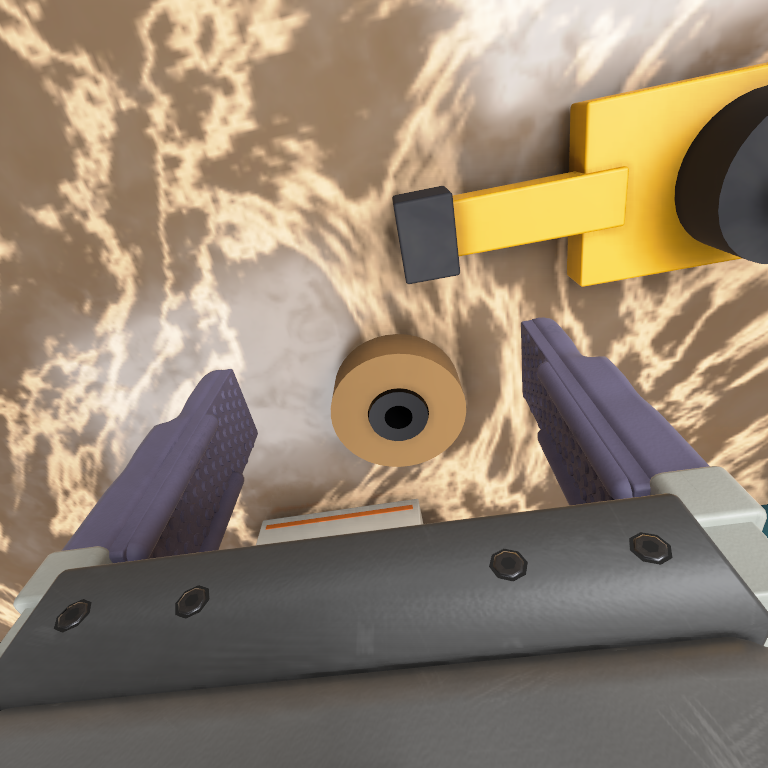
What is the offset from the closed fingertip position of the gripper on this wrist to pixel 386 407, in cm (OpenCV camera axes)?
(0.3, 1.9, 19.0)

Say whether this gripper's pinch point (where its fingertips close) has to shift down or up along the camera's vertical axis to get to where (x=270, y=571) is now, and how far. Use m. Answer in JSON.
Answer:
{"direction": "down", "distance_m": 0.028}

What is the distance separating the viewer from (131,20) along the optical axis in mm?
256

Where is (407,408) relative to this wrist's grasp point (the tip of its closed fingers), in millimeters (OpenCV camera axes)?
(21, 21, 218)

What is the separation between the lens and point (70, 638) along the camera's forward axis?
6.0cm

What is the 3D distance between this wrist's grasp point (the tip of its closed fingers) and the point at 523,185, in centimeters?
19.4

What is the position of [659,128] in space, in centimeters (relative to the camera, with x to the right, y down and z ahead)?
(16.0, -14.8, 26.1)

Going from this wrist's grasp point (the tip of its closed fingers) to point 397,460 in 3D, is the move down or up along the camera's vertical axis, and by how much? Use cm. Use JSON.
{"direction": "down", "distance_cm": 6.5}

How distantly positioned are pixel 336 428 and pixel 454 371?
0.340 ft

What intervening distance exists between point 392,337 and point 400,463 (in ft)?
0.349

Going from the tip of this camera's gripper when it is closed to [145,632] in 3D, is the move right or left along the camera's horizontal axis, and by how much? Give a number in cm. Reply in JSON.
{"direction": "left", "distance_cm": 3.0}

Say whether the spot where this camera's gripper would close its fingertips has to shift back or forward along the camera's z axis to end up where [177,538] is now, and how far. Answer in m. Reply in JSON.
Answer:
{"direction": "back", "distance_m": 0.049}

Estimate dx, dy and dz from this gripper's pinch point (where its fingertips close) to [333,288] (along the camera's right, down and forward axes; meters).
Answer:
(-0.036, -0.070, 0.182)

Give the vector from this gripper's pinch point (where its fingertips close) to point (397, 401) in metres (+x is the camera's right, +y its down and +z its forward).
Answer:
(0.012, 0.014, 0.187)

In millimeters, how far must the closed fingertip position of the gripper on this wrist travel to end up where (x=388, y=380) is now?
182

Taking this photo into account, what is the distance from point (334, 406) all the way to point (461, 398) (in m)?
0.098

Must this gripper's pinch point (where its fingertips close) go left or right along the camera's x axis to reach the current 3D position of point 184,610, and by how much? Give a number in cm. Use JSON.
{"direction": "left", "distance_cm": 2.6}

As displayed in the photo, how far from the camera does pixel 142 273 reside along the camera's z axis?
329 millimetres

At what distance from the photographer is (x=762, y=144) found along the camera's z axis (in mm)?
228

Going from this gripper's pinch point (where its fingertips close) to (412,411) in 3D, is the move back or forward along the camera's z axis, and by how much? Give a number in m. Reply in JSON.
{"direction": "forward", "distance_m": 0.192}
